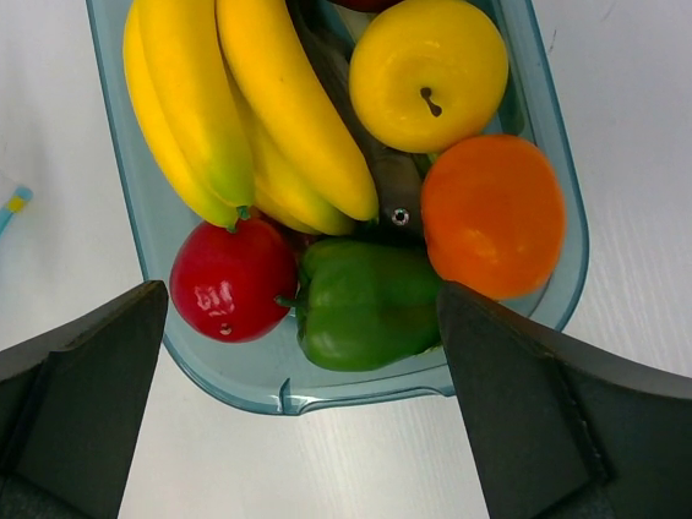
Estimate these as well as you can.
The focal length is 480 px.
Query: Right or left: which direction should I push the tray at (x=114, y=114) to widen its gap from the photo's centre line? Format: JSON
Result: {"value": "left"}
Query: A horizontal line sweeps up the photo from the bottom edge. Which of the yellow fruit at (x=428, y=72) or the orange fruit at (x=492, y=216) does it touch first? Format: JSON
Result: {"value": "the orange fruit"}
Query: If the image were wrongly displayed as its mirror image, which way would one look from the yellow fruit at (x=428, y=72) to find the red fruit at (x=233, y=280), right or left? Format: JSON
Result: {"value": "right"}
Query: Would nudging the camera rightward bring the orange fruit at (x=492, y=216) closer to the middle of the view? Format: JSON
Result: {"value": "yes"}
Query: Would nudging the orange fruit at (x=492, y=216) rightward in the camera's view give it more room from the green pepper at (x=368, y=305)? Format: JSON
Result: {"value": "yes"}
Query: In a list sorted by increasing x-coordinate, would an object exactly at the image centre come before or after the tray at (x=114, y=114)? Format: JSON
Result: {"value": "after"}
